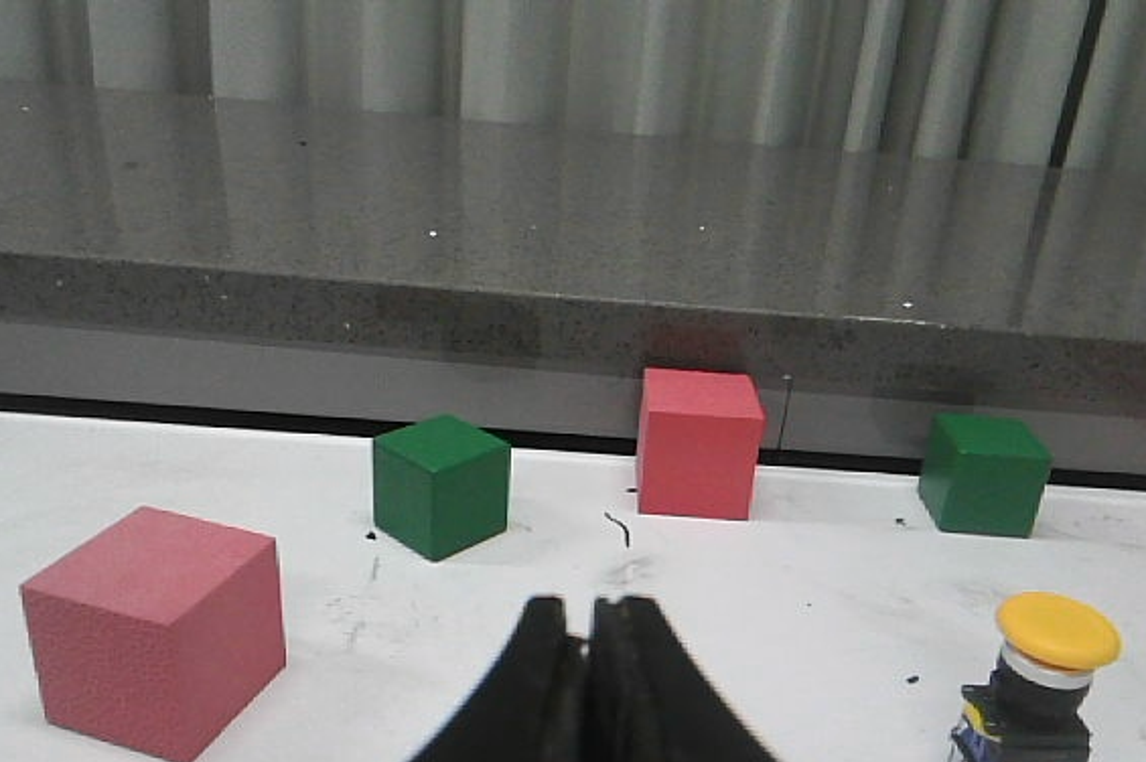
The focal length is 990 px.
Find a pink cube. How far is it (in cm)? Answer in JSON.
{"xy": [157, 629], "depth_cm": 32.1}
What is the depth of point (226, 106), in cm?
105.6
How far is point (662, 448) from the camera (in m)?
0.51
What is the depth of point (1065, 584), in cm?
49.5
